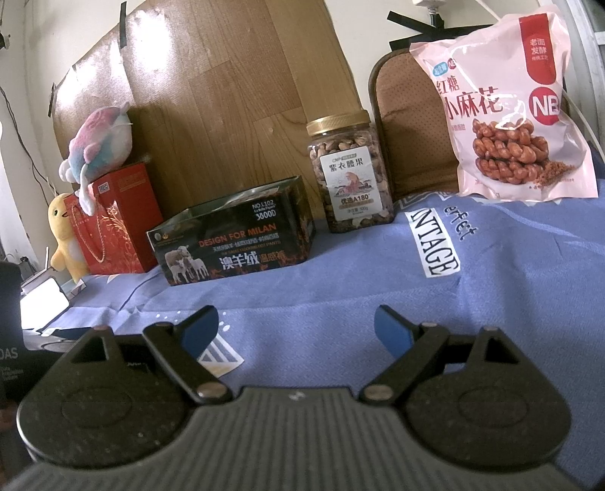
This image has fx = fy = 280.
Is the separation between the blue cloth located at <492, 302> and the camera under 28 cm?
yes

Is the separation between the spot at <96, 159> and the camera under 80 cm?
yes

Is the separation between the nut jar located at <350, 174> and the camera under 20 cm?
no

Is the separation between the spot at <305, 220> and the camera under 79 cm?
yes

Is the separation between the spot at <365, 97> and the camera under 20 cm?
no

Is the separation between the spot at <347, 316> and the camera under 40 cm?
yes

